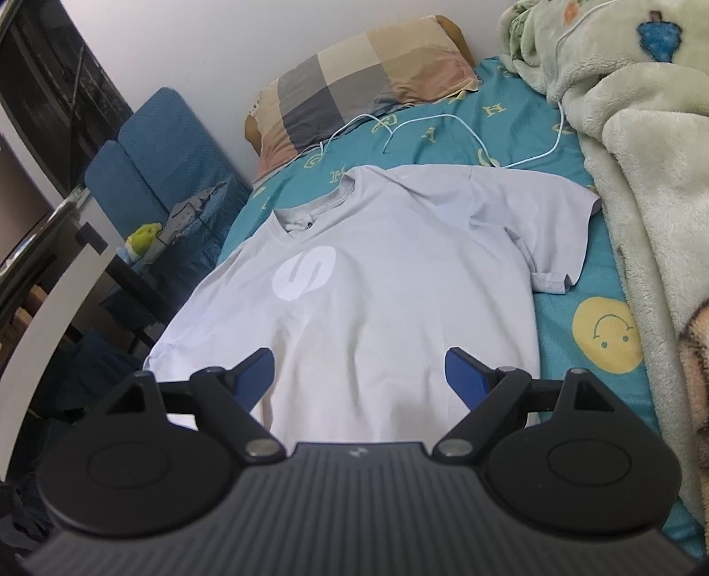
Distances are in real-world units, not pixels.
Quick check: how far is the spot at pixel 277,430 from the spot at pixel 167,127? Roughly 53.7 inches in a straight line.
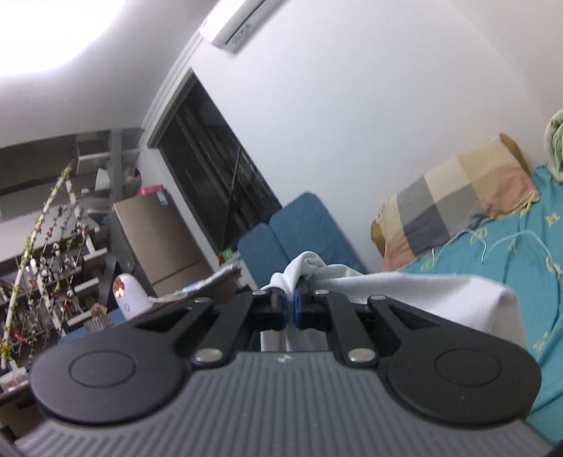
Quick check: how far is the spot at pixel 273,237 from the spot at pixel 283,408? Roughly 62.8 inches in a straight line.
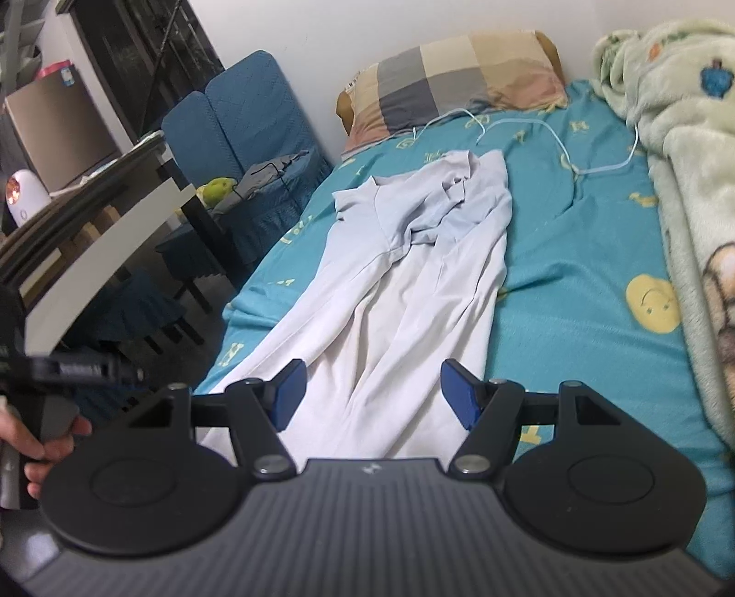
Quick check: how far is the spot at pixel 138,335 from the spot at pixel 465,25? Roughly 66.8 inches in a straight line.
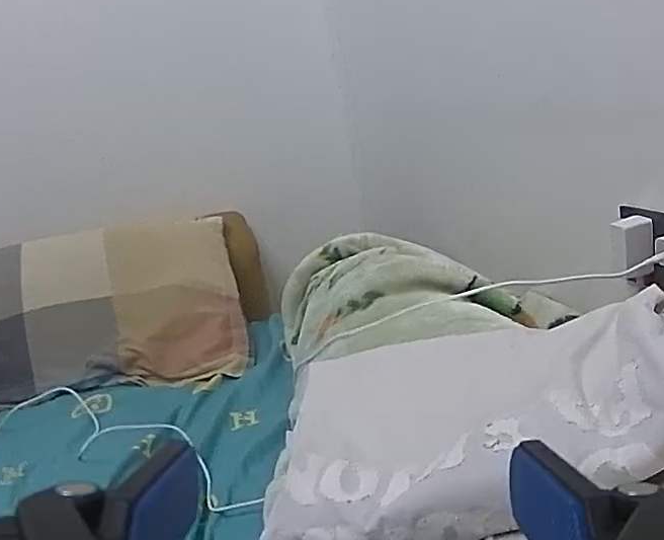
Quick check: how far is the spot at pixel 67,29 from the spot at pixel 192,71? Roughly 11.6 inches in a straight line.
